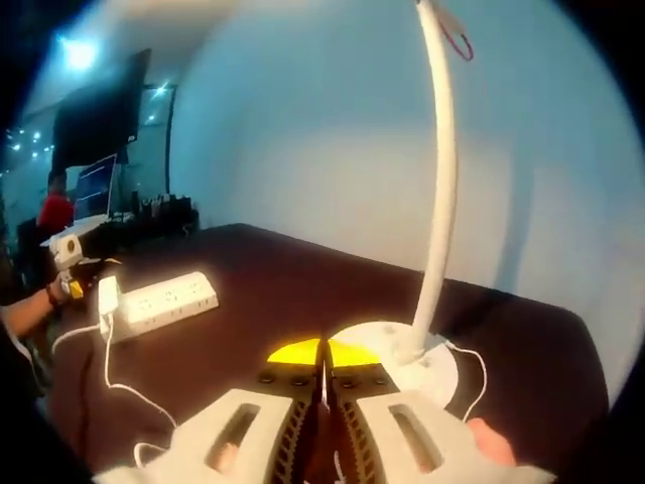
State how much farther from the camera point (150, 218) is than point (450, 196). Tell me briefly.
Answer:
Point (150, 218) is 94.9 centimetres farther back.
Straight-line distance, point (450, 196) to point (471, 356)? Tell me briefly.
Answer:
About 19.1 centimetres apart.
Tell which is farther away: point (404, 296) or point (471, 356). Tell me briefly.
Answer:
It's point (404, 296).
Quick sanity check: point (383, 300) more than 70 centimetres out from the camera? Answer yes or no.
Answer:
No.
